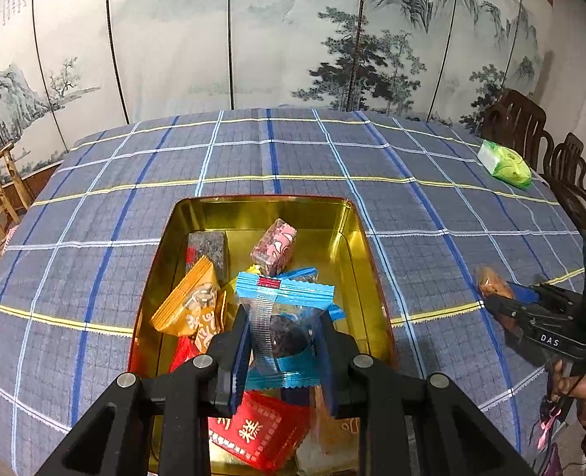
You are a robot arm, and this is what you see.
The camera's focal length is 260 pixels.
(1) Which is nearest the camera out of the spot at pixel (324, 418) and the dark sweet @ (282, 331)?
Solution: dark sweet @ (282, 331)
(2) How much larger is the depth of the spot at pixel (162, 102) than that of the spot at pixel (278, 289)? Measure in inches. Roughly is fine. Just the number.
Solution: 31
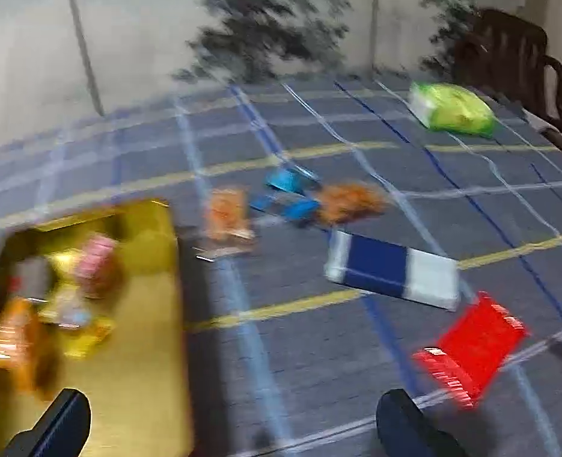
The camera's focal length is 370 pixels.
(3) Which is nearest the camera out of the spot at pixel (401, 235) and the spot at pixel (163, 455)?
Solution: spot at pixel (163, 455)
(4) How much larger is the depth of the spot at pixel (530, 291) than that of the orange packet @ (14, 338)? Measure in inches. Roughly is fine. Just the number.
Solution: 4
